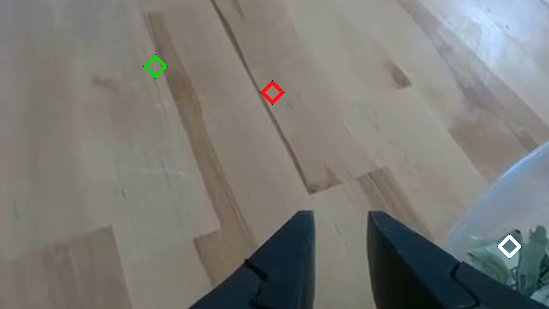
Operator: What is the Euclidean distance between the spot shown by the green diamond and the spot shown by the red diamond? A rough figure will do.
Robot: Just about 3 inches.
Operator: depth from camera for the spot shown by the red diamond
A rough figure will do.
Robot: 9 inches or so.
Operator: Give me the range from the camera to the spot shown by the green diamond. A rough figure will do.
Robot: 9 inches from the camera.
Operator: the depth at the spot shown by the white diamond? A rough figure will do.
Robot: 6 inches or so.
